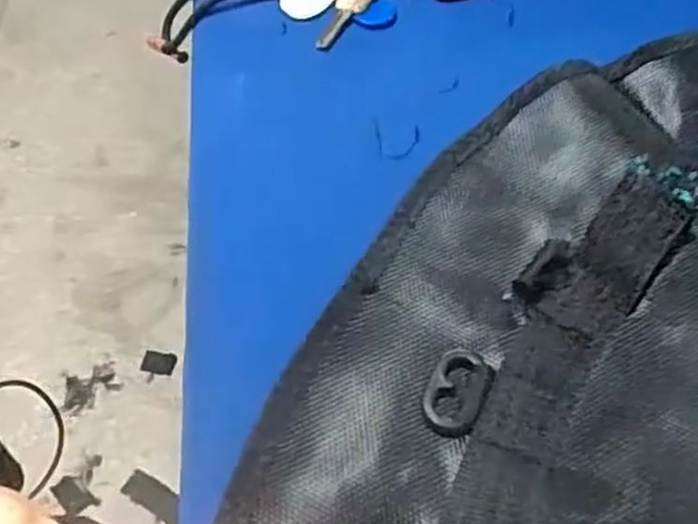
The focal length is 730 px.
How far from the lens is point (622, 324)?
1.148ft

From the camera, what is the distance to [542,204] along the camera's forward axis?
37.6cm

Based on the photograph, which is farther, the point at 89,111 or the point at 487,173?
the point at 89,111

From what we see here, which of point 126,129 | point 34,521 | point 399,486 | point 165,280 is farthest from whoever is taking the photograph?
point 126,129

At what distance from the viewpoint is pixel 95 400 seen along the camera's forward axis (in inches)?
43.08

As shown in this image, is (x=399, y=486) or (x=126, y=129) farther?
(x=126, y=129)

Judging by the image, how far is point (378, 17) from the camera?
1.542 feet

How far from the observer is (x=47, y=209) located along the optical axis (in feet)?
4.189

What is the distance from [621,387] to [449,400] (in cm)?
8.2

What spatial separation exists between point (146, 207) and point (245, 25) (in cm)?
86.8

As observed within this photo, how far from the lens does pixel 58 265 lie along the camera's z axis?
1.216 meters

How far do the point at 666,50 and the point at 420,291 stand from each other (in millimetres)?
237

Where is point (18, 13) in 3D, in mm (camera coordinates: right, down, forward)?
(-721, -542, 1581)

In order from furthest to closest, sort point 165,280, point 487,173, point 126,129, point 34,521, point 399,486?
1. point 126,129
2. point 165,280
3. point 487,173
4. point 399,486
5. point 34,521

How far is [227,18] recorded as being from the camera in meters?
0.464

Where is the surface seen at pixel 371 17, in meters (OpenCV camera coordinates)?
(0.015, -0.160, 0.468)

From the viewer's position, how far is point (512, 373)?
340 millimetres

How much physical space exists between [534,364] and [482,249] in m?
0.063

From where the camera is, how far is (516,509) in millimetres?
308

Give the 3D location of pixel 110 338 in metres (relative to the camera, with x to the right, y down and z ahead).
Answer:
(-0.370, 0.119, 1.144)

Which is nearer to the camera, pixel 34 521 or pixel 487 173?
pixel 34 521

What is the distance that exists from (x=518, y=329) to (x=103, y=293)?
95.7 cm

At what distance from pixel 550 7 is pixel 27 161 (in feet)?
3.664
